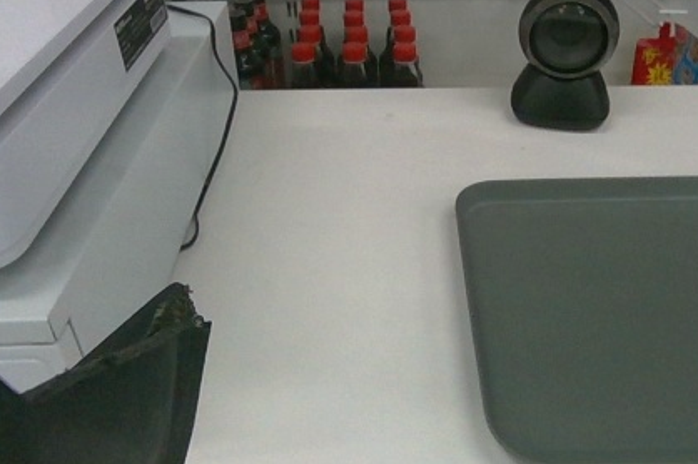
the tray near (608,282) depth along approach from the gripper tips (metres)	0.265
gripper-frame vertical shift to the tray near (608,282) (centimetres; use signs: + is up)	-23.7
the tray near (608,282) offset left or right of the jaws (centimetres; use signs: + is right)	+12.5
